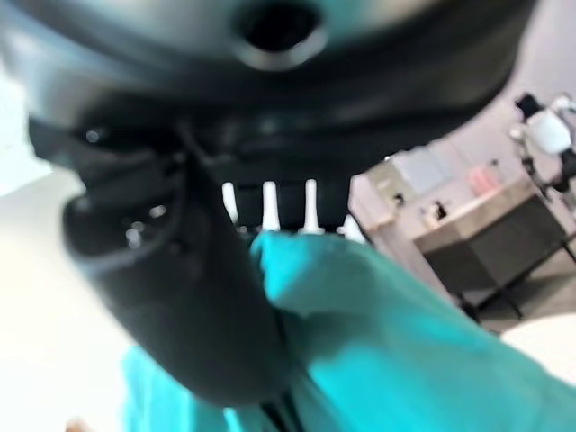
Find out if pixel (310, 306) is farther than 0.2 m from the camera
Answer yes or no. No.
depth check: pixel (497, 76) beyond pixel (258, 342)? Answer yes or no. No.
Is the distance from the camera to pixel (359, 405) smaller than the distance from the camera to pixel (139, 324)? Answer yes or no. No.
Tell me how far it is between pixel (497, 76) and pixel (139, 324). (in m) 0.091 m.
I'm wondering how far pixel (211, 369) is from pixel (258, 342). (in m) 0.015 m.
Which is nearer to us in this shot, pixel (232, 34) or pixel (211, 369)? Pixel (232, 34).
